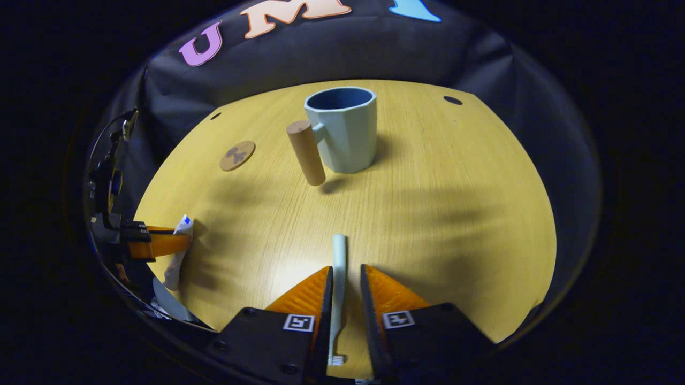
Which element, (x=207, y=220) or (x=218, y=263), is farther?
(x=207, y=220)

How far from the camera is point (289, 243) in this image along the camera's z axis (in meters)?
0.176

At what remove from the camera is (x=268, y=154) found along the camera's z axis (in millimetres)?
262

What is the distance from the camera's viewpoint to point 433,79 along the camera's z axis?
39.0 cm

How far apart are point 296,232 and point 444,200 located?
0.178 m

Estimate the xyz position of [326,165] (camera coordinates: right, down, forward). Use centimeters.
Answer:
(-2.2, -4.9, 22.8)

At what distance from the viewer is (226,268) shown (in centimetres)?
16.2

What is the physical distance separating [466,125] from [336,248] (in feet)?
1.178

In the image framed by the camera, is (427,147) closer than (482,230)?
No

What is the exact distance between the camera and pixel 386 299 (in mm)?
87

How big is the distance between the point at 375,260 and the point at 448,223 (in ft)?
0.304

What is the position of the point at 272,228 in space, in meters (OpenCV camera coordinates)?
(-0.083, 0.042, 0.188)

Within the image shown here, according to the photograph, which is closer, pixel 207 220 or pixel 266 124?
pixel 207 220

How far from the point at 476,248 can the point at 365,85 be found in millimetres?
514

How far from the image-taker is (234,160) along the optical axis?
0.870ft

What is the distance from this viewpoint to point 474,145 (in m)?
0.221

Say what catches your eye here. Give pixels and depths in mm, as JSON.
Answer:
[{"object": "cup", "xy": [343, 130], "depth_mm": 157}, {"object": "toothbrush", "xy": [337, 277], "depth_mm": 142}, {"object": "coaster", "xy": [237, 155], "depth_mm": 272}]

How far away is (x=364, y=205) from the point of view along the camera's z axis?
0.190 metres
